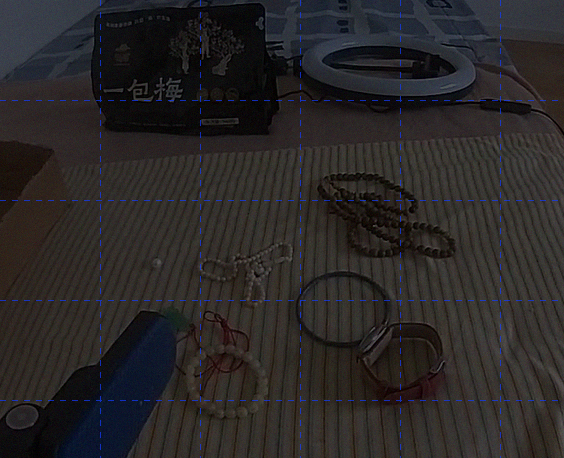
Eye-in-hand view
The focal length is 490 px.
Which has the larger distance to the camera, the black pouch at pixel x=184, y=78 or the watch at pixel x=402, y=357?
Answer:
The black pouch.
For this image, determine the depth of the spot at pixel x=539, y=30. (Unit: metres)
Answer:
1.601m.
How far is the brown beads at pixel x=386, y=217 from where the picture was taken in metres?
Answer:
0.432m.
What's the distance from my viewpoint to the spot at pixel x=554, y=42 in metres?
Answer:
1.617m.
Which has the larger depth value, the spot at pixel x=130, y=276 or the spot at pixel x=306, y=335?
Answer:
The spot at pixel x=130, y=276.
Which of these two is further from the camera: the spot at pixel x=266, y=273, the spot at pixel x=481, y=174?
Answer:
The spot at pixel x=481, y=174.
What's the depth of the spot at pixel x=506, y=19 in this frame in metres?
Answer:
1.597m.
